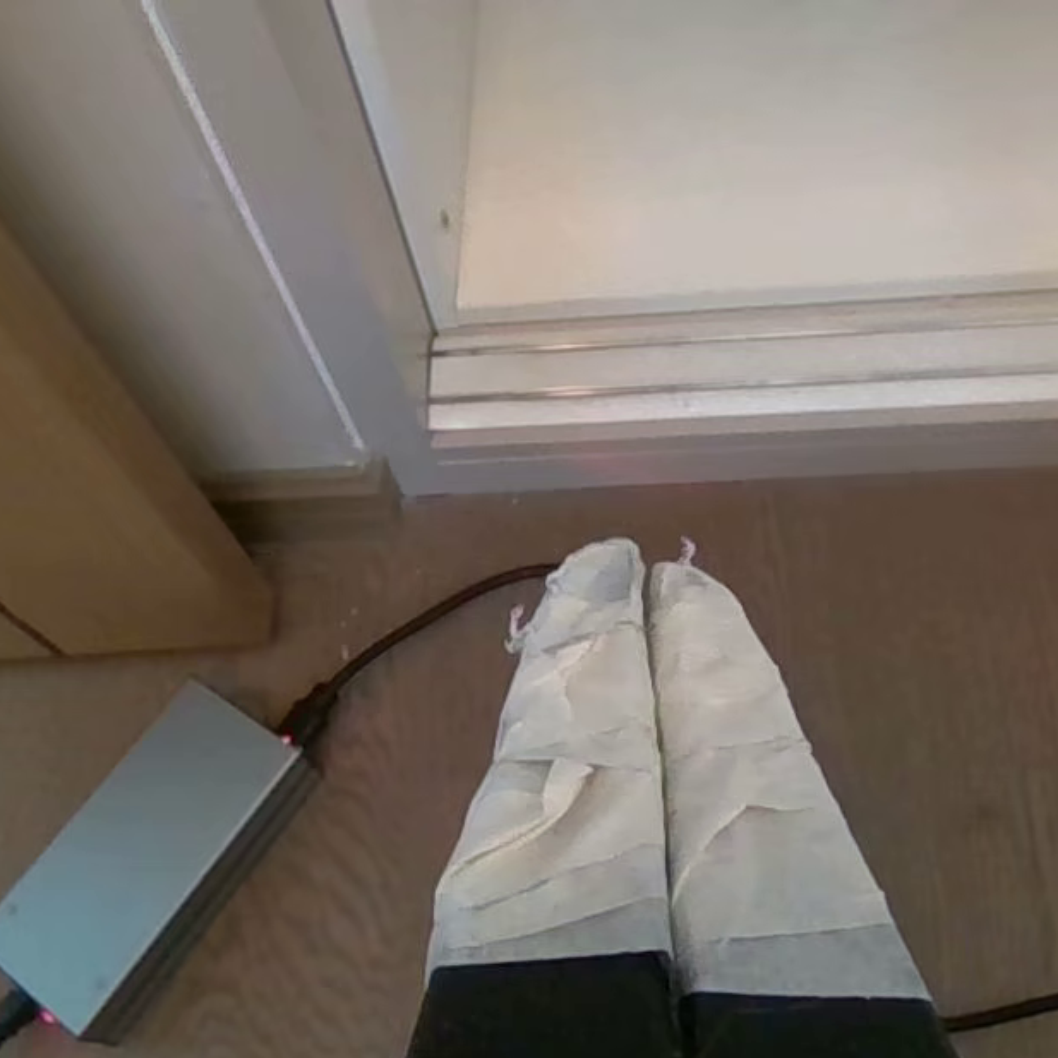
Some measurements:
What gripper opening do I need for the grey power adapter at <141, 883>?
About 11 cm.
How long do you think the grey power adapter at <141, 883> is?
It comes to about 21 cm.
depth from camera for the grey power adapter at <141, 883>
The depth is 68 cm.
